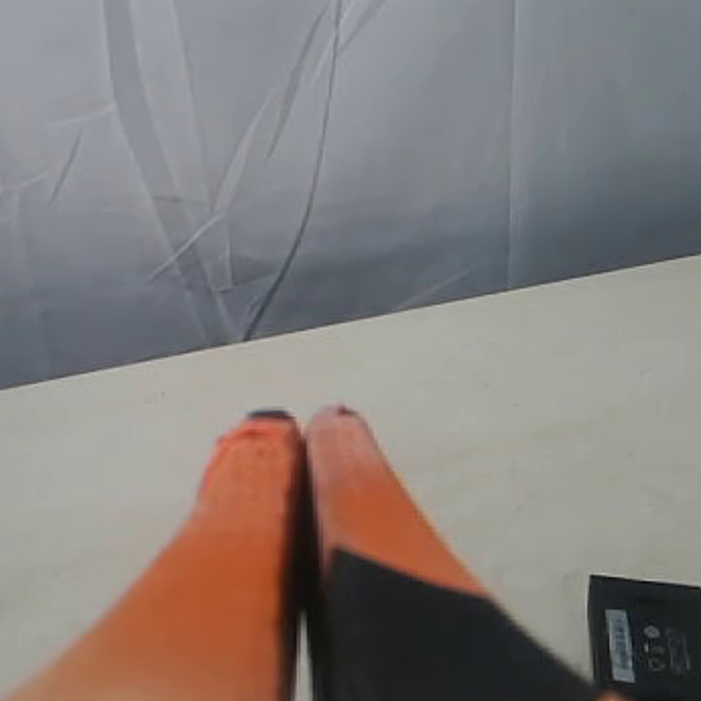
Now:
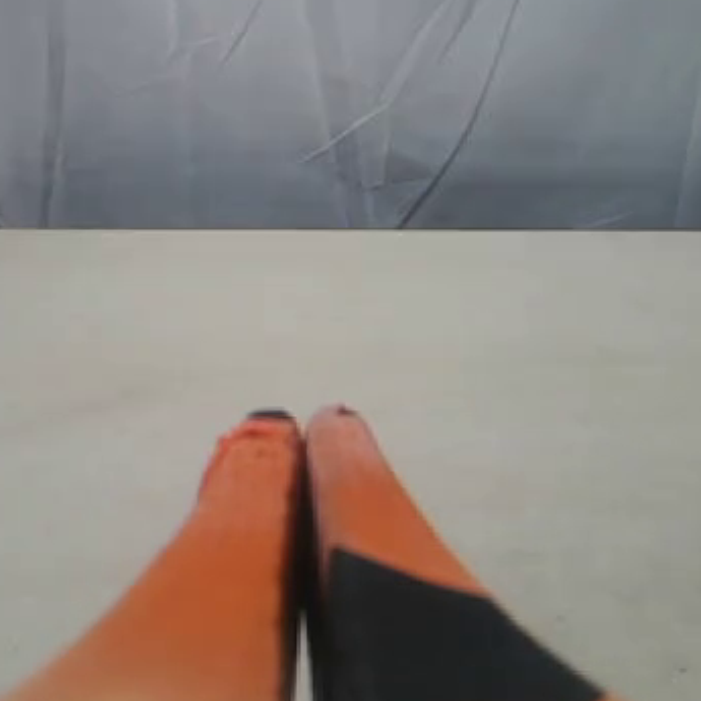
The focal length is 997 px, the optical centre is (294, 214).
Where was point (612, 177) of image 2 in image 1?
[447, 239]
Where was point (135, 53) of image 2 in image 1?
out of view
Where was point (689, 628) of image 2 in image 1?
out of view
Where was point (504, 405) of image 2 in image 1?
hidden
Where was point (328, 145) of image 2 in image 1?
[170, 260]
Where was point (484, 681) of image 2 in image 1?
on the gripper
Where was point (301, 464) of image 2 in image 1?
on the gripper
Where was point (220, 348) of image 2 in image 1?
[84, 522]
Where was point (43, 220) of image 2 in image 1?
out of view
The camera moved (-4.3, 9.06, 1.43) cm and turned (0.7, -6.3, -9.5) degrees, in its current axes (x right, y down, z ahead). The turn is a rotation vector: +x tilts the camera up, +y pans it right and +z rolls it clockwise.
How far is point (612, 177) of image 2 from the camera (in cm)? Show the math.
In image 1: (447, 239)
Lens distortion: small
Without the rotation = (447, 239) rotated by (-0.7, 6.3, 9.5) degrees = (554, 287)
Disparity in y = 287 - 177 = 110 px
Pixels from centre = 287 - 214 = 73 px
Depth = (focal length · move down - pixels from centre · move ahead) / disparity = (997 · 9.06 - 73 · 1.43) / 110 = (9032.82 - 104.39) / 110 = 8928.43 / 110 = 81.2 cm
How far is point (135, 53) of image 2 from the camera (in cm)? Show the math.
In image 1: out of view, so can't triangulate
Depth by eye ≈ 74.4 cm
